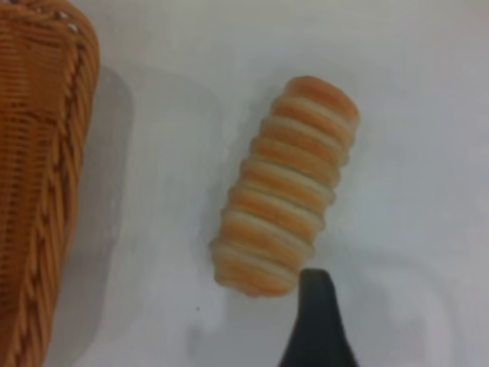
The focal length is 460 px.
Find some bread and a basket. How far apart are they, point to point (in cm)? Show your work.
Bread: at (280, 196), depth ~ 27.7 cm
Basket: at (48, 40), depth ~ 25.0 cm
Difference across the image ~ 15.2 cm
Depth difference = 27.7 - 25.0 = 2.7 cm
Distance = sqrt(difference across the image**2 + depth difference**2) = sqrt(15.2**2 + 2.7**2) = 15.4 cm
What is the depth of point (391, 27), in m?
0.354
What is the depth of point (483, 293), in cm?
31.8
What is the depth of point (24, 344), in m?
0.204
